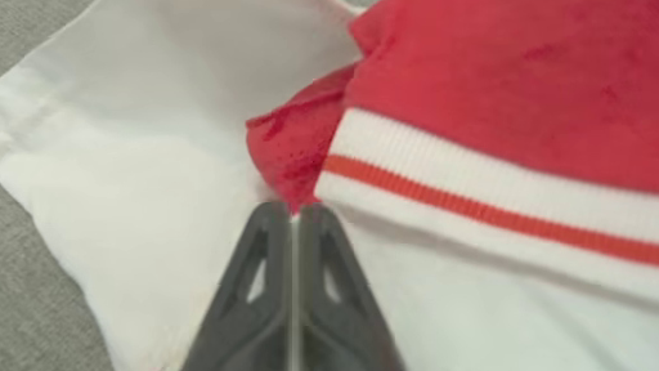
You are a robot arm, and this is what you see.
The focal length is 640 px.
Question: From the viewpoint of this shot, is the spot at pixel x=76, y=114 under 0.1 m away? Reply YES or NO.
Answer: NO

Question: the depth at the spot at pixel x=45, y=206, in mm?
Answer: approximately 174 mm

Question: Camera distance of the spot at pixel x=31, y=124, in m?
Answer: approximately 0.190 m

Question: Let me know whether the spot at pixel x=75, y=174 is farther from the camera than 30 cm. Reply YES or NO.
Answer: NO

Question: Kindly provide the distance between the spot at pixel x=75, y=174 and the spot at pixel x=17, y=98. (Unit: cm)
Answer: approximately 3.5 cm

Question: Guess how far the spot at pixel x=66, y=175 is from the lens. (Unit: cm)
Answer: approximately 17.9 cm

